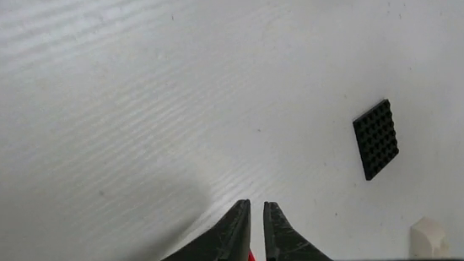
The distance from the fingertips to the black square at pixel (374, 126) is 0.144 m.
